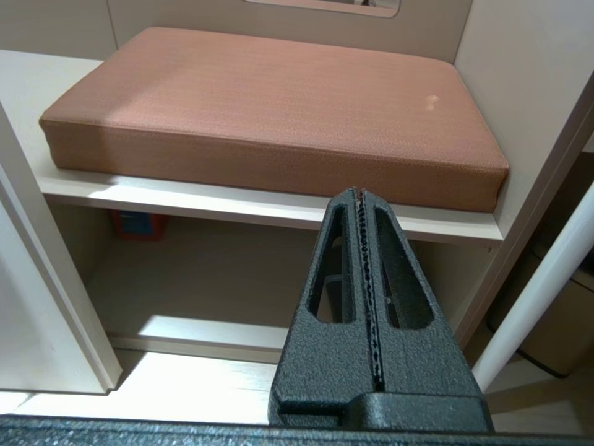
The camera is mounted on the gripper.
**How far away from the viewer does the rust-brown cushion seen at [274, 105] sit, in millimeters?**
631 mm

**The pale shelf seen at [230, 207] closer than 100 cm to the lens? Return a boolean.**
true

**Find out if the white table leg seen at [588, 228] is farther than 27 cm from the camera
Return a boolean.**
true

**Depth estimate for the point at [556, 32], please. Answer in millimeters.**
479 mm

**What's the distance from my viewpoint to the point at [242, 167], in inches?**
23.4 in

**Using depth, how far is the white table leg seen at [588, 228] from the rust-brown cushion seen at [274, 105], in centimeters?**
46.1 cm

